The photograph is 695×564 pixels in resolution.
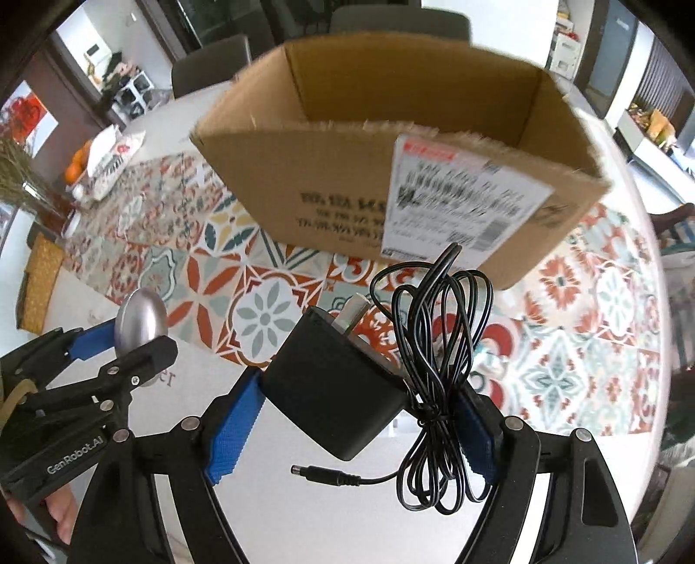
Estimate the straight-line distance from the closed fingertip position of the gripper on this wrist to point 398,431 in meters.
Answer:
0.098

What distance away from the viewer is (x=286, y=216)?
0.195 meters

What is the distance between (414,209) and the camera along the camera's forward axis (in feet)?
0.465

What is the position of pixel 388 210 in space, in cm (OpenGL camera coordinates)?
(2.2, 5.2, -15.0)

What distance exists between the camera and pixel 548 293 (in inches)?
8.01

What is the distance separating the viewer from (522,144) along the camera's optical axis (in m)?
0.178

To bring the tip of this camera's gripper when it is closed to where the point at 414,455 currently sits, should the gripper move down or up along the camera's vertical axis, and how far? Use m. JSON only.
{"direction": "down", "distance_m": 0.029}

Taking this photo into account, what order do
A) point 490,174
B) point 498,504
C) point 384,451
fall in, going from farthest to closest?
1. point 384,451
2. point 490,174
3. point 498,504

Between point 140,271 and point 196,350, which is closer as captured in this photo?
point 196,350

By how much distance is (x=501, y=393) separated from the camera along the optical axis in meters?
0.185

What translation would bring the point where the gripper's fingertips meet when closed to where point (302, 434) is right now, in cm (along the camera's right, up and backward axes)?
(-4.2, -7.6, -7.0)

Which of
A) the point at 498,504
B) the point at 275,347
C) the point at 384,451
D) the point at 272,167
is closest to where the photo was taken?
the point at 498,504

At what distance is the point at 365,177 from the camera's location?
127mm

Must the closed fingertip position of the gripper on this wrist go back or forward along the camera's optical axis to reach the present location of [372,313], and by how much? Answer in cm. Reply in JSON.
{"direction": "forward", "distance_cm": 9.4}

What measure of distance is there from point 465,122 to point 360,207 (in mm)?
154

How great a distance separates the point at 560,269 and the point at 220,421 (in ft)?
0.968

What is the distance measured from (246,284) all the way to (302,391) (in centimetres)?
17.6

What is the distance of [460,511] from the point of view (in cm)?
15.7

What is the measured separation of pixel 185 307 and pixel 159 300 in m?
0.141

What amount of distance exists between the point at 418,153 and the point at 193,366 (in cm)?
26.4

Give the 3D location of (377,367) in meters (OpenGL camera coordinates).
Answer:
(0.009, -0.025, -0.096)

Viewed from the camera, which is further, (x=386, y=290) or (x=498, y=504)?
(x=386, y=290)

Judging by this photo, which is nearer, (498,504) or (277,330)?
(498,504)

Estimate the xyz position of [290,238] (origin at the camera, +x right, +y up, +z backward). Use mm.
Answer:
(-56, 56, -237)

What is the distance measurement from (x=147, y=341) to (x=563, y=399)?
1.038 feet

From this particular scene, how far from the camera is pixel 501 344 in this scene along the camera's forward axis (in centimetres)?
19.8

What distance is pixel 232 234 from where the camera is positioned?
273mm
